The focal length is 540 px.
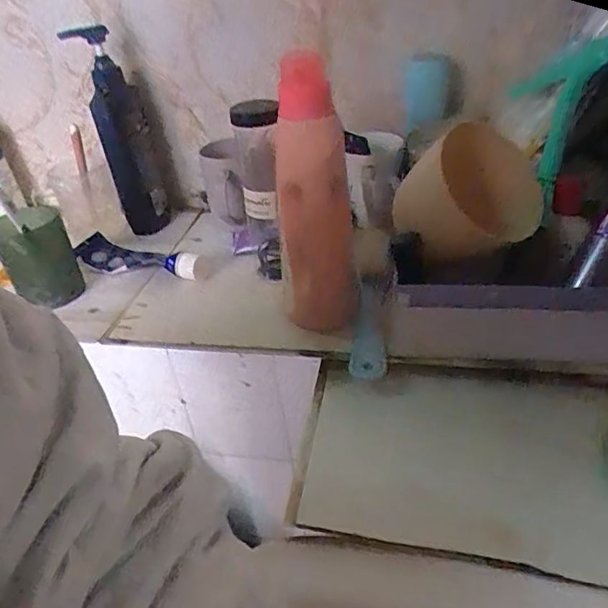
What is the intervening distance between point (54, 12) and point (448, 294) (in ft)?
1.96

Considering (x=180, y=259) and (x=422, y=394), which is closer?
(x=422, y=394)

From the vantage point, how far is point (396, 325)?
1.491 ft

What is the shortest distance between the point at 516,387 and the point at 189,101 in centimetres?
52.5

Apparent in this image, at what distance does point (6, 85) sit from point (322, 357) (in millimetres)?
591

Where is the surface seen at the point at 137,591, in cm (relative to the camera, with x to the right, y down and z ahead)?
(-7.2, 12.4, 23.4)

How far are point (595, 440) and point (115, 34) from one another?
2.179 ft

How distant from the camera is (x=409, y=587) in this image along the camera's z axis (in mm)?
349

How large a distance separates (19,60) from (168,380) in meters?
0.50

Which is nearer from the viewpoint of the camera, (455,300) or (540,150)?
(455,300)

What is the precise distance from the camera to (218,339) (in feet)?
1.76

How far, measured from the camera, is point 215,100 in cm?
67.4

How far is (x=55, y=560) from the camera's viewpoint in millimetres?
212

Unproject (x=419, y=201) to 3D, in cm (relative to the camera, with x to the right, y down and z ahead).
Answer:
(10.0, -8.9, 46.8)

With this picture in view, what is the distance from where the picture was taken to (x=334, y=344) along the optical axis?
0.48m

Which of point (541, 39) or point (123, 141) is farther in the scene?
point (123, 141)

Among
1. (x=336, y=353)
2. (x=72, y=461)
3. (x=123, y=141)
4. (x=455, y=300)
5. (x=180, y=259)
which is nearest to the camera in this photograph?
(x=72, y=461)

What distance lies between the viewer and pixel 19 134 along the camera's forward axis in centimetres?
75.4

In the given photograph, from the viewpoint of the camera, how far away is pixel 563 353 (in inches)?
17.25

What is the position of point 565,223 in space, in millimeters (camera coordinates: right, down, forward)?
(219, -67, 453)

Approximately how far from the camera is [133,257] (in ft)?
2.16

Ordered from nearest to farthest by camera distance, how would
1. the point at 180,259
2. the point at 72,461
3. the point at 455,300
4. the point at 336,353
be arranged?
1. the point at 72,461
2. the point at 455,300
3. the point at 336,353
4. the point at 180,259

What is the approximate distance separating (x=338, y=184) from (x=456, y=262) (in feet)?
0.41
